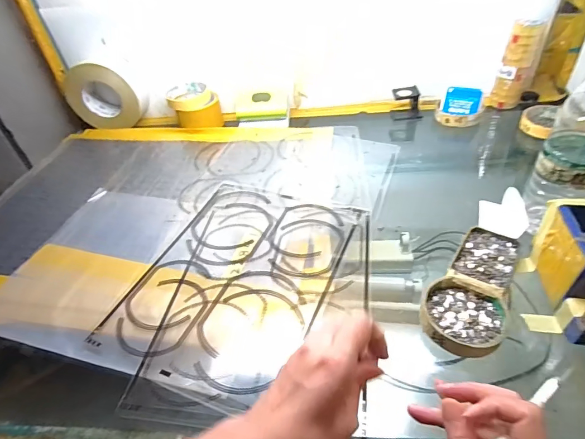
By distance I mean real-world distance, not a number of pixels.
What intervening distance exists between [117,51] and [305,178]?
0.475 meters

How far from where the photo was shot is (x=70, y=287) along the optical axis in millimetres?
479

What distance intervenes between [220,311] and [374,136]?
1.709 feet

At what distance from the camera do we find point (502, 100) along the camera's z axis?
0.718 metres

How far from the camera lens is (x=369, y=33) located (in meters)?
0.833

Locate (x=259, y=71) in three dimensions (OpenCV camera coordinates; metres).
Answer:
(-0.073, -0.325, 0.825)

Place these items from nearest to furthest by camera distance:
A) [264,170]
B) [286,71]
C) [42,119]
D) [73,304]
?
1. [73,304]
2. [264,170]
3. [286,71]
4. [42,119]

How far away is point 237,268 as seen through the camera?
464 mm

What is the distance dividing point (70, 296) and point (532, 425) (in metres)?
0.493

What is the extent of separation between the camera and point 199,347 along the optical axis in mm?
388

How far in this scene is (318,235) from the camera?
1.629 ft

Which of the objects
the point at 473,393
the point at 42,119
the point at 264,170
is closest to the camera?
the point at 473,393

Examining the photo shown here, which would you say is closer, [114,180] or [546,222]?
[546,222]

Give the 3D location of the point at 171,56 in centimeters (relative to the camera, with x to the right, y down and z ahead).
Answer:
(-25.3, -34.0, 78.6)

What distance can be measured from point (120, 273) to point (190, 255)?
0.089 metres

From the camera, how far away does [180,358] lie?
15.06 inches

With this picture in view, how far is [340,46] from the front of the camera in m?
0.840

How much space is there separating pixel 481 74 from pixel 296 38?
16.25 inches

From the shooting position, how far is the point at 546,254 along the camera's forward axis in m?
0.410

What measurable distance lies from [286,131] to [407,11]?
15.32 inches

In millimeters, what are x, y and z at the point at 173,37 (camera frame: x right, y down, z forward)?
(-245, -375, 776)

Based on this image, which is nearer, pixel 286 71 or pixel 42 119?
pixel 286 71

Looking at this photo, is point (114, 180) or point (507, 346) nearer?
point (507, 346)
